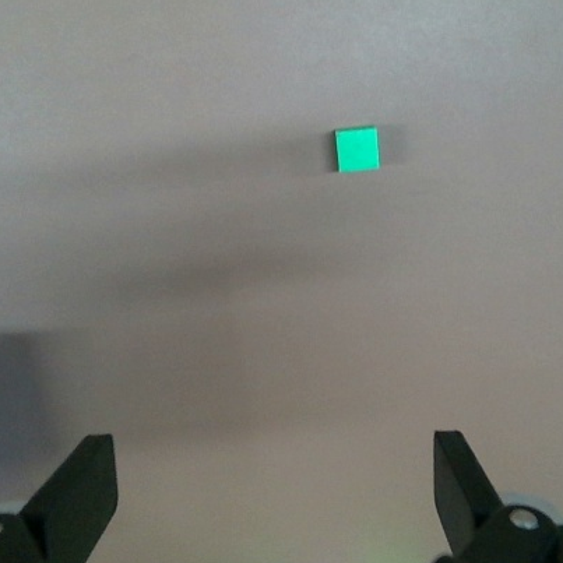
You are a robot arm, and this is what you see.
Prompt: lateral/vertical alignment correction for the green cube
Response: 5.2 cm to the right and 11.0 cm up

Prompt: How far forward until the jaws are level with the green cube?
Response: 31.4 cm

